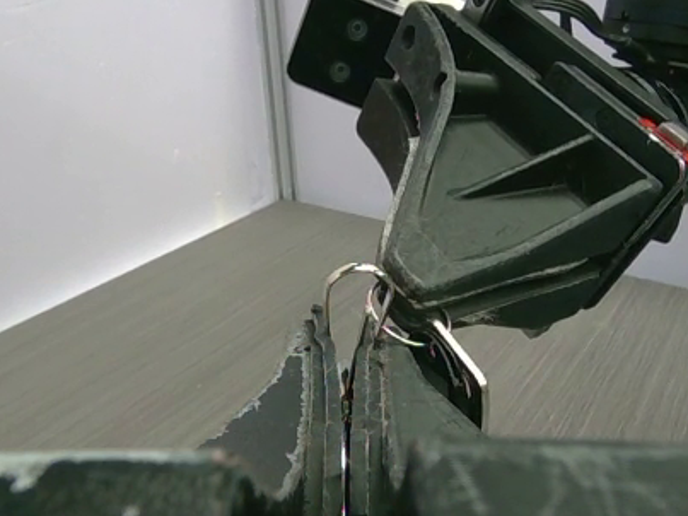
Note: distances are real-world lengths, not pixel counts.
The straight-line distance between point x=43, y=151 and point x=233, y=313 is 28.1 centimetres.
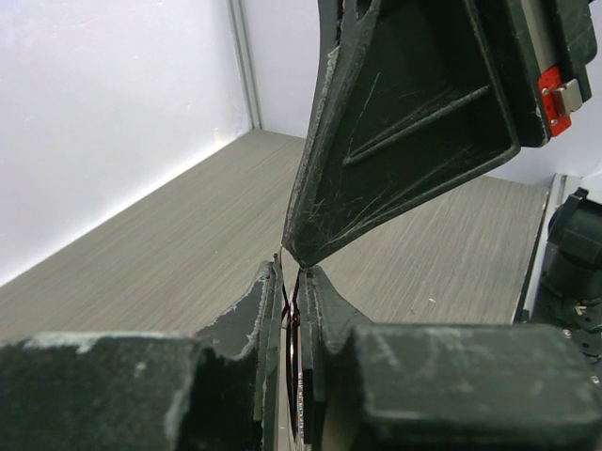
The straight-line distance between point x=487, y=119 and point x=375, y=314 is 40.2 centimetres.
